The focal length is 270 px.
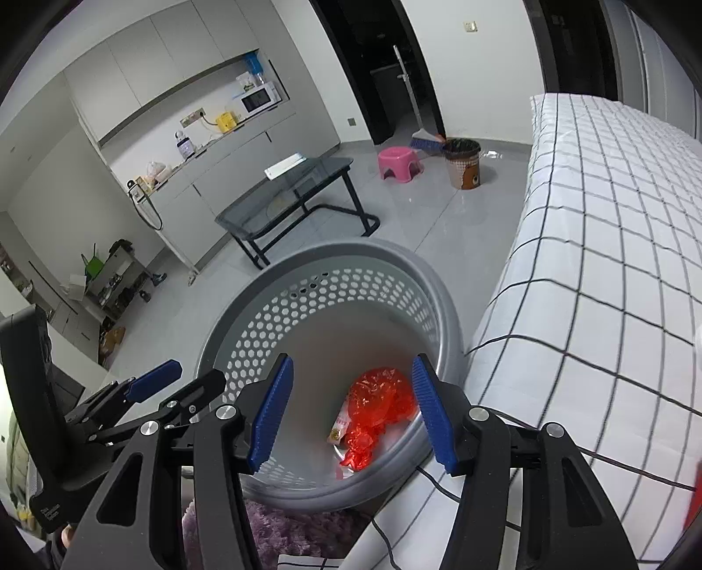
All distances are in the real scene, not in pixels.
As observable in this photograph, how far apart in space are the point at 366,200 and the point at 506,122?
51.66 inches

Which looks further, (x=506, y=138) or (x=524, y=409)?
(x=506, y=138)

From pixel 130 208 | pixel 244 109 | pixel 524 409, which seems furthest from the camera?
pixel 130 208

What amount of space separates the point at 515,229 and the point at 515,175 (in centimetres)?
59.6

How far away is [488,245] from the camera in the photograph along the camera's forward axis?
1135 millimetres

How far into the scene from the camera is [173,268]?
94.66 inches

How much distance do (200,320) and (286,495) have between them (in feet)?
5.741

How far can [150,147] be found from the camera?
151.5cm

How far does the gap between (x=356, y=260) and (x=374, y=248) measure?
0.036m

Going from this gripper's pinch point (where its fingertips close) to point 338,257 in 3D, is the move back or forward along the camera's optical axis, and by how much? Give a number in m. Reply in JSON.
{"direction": "forward", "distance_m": 0.166}

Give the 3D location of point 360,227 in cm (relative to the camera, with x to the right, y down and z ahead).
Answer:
(4.7, -42.5, 155.8)

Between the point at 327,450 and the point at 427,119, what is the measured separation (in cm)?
271.8

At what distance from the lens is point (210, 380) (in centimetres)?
15.3

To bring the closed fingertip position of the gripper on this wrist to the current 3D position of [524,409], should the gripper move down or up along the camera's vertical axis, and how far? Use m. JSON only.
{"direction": "down", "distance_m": 0.019}

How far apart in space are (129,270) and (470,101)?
403.9cm

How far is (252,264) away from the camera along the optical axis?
68.99 inches

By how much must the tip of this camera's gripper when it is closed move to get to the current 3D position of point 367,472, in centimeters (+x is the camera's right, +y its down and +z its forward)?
(0.8, 6.4, 0.4)

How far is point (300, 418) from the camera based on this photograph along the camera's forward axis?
1.206 feet

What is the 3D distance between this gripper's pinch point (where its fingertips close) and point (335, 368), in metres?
0.277

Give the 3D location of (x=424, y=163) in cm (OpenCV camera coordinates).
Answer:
(56.0, -105.5, 184.4)

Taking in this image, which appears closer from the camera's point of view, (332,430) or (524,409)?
(524,409)

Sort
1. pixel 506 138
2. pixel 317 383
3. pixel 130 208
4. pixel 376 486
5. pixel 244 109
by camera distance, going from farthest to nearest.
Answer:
pixel 130 208 > pixel 244 109 > pixel 506 138 > pixel 317 383 > pixel 376 486

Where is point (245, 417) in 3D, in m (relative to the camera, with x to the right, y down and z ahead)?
(-0.035, 0.038, 0.077)

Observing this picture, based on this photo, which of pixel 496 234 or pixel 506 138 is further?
pixel 506 138

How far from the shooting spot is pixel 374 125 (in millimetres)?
2290

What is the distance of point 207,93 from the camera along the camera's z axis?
5.400 feet

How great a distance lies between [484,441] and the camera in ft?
0.204
